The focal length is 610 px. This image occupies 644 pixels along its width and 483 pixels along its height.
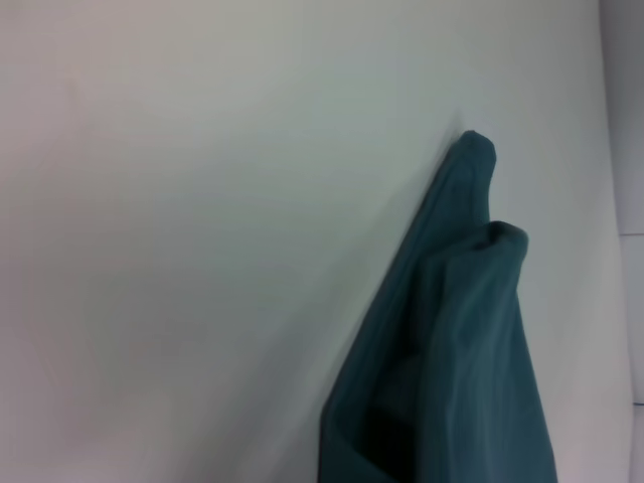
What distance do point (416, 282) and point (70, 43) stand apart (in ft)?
0.516

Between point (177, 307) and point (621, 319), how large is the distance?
38.37 inches

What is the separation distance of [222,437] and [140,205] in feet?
0.189

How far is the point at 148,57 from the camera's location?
0.410ft

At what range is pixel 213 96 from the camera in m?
0.142

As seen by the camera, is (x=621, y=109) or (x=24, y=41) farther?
(x=621, y=109)

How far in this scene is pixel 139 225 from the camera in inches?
4.79

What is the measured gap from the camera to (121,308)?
0.117 meters

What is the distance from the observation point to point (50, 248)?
4.12 inches

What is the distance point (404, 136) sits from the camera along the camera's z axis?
9.48 inches

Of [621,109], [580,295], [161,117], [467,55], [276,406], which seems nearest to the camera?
[161,117]

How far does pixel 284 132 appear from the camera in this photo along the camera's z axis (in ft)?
0.549

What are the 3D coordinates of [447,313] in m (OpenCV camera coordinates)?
(0.048, 0.024, 0.221)

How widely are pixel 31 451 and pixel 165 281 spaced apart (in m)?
0.040

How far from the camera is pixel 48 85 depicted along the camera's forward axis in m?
0.105

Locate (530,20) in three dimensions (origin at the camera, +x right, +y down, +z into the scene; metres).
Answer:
(0.154, -0.161, 0.442)

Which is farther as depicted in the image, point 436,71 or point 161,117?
point 436,71

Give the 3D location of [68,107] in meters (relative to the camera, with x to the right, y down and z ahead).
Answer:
(-0.043, -0.024, 0.108)

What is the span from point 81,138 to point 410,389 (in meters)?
0.137

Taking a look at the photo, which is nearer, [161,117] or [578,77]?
[161,117]

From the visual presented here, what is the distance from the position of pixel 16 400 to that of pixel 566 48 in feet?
1.910

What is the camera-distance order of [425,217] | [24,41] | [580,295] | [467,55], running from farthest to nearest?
[580,295]
[467,55]
[425,217]
[24,41]

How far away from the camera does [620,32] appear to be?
78.7cm
